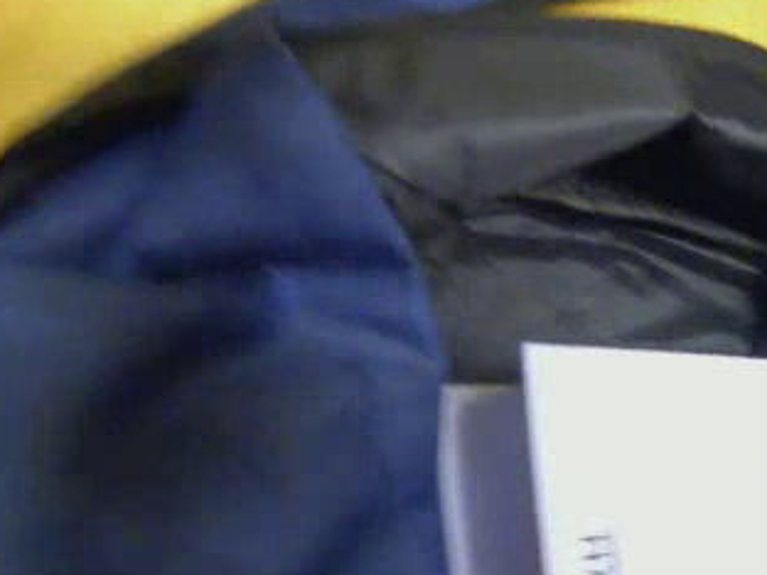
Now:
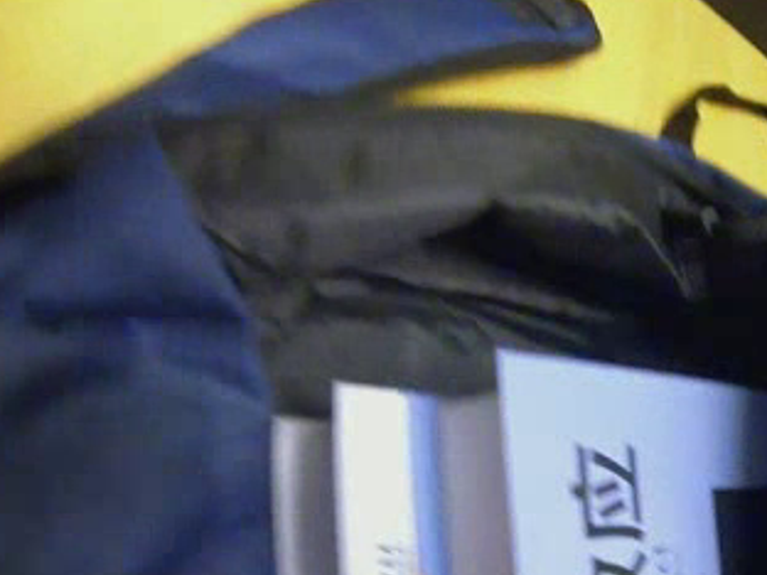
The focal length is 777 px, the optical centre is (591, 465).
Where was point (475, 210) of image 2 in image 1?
[662, 125]
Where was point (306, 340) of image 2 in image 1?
[467, 284]
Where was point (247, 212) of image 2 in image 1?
[405, 132]
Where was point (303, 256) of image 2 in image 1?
[473, 182]
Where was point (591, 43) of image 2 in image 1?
out of view
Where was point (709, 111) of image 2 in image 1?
out of view
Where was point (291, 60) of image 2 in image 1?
out of view
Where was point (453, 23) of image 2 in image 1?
out of view
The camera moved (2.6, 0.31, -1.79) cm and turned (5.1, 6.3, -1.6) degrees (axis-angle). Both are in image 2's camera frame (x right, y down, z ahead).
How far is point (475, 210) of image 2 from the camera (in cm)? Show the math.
Same point in image 1: (662, 125)
Lens distortion: too large to triangulate
Estimated depth ≈ 17.2 cm
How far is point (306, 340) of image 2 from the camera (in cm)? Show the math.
Same point in image 1: (467, 284)
Lens distortion: too large to triangulate
Estimated depth ≈ 17.0 cm
